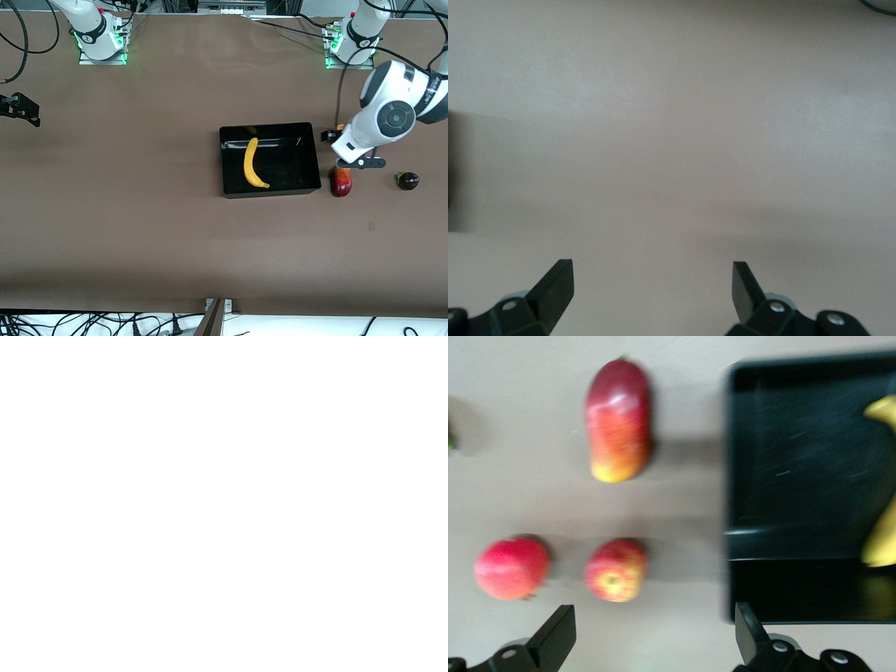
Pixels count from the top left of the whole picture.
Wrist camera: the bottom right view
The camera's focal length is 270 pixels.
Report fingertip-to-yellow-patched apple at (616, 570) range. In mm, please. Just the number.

154

